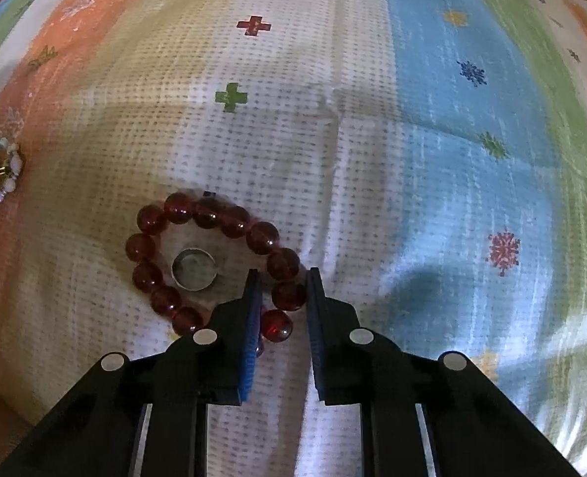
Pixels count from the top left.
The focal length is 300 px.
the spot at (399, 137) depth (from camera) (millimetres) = 134
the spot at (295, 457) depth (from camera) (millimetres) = 103
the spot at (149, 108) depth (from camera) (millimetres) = 137
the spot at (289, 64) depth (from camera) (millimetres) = 142
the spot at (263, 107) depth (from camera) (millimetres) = 136
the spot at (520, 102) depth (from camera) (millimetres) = 147
